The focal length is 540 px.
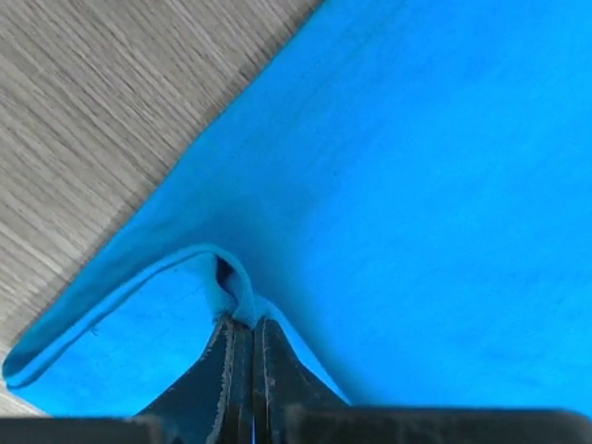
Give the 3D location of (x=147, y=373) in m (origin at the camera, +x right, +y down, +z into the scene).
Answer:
(-0.056, 0.057, 0.195)

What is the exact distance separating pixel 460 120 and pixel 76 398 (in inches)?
6.82

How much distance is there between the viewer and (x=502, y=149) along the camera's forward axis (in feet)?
0.68

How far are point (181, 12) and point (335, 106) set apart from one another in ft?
0.19

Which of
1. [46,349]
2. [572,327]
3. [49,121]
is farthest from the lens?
[572,327]

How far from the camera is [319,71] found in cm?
17.6

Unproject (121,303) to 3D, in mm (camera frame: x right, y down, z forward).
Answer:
(-61, 28, 182)

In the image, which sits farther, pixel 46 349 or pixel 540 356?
pixel 540 356

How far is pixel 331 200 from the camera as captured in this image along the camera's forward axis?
0.19 metres

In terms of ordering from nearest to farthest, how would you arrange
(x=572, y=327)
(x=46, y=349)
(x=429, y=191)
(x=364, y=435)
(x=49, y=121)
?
(x=364, y=435) → (x=49, y=121) → (x=46, y=349) → (x=429, y=191) → (x=572, y=327)

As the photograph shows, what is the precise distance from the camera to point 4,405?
0.19 meters

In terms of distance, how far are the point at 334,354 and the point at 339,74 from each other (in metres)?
0.11

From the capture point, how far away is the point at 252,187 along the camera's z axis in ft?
0.60

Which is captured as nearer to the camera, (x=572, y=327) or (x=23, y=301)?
(x=23, y=301)

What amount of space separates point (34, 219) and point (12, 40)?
0.177 feet

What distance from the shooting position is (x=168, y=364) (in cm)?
19.6

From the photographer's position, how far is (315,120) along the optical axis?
181 millimetres

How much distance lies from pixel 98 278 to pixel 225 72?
0.261ft

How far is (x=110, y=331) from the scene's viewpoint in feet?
0.61

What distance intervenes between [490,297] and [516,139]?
6.7cm

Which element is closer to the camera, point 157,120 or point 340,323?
point 157,120

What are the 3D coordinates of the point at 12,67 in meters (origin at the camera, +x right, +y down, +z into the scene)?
(-0.081, -0.044, 0.152)

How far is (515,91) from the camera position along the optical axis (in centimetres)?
19.9
